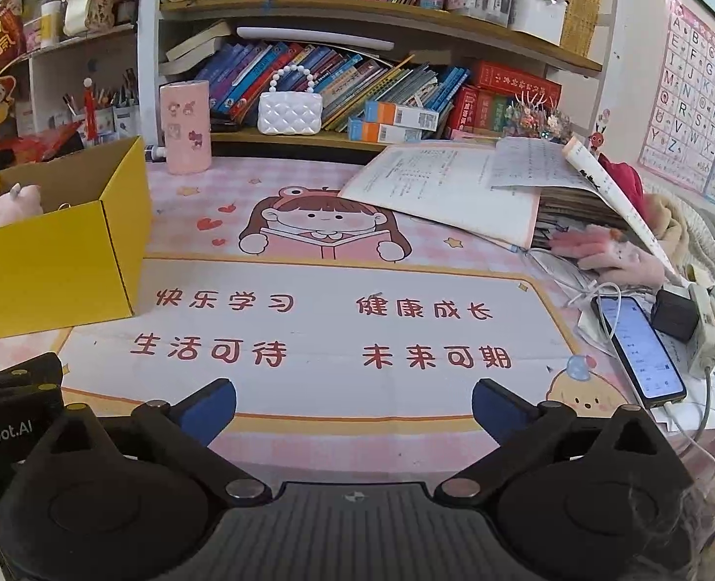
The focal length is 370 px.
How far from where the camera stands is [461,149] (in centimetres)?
57.9

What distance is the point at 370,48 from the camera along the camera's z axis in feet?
2.06

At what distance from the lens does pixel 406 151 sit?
0.62 meters

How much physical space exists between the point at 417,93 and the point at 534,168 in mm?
326

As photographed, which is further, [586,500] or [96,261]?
[96,261]

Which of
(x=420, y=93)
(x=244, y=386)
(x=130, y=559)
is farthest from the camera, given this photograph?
(x=420, y=93)

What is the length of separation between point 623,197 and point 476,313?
31.2cm

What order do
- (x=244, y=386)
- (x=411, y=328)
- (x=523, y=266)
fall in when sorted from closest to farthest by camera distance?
(x=244, y=386)
(x=411, y=328)
(x=523, y=266)

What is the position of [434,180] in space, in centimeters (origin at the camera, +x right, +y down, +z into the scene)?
(11.5, -16.5, 52.4)

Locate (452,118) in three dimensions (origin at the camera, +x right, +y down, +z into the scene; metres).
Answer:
(0.203, -0.368, 0.706)

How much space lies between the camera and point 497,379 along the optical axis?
29.0 cm

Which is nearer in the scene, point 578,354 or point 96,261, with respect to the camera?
point 96,261

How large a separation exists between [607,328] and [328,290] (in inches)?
12.43

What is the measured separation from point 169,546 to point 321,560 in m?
0.02

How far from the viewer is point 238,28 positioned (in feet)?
1.78

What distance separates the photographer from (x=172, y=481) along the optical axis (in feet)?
0.17

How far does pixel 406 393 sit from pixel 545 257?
33.3cm

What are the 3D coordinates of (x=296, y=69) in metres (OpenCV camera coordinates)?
(-0.117, -0.433, 0.618)

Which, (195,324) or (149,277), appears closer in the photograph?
(195,324)

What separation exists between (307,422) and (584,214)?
547 millimetres

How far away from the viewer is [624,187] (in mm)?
642

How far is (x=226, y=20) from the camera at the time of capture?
570 mm

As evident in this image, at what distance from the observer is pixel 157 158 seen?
0.62 metres
